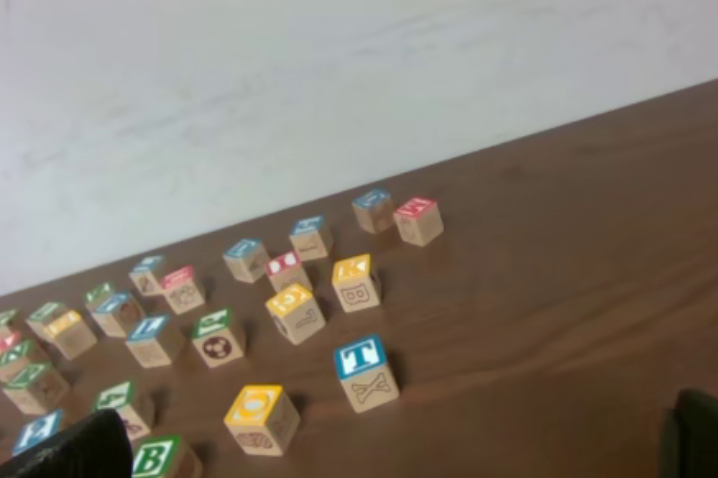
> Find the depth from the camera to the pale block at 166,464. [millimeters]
302 millimetres.
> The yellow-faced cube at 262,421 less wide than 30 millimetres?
no
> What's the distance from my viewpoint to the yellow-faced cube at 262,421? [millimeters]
The yellow-faced cube at 262,421 sits about 308 millimetres away.
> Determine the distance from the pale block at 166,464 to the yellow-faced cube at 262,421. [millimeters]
Around 58 millimetres.
